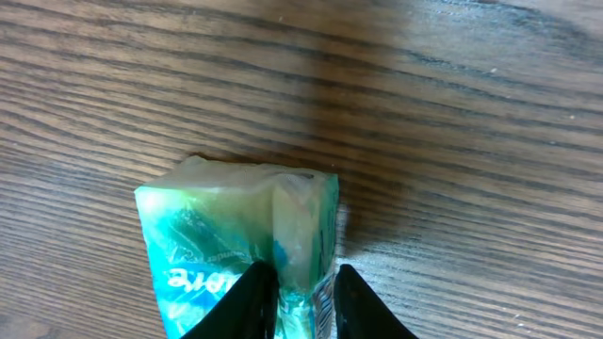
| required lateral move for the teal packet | left |
